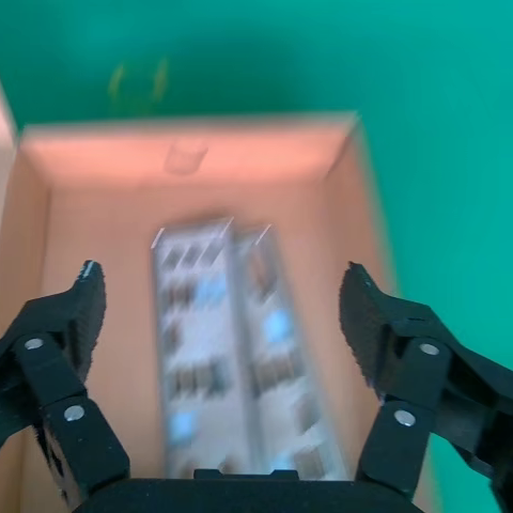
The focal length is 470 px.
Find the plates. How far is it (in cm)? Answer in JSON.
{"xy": [190, 342], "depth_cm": 24.4}
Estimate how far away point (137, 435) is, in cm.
23.2
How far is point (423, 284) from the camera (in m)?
0.27
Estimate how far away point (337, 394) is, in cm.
23.7
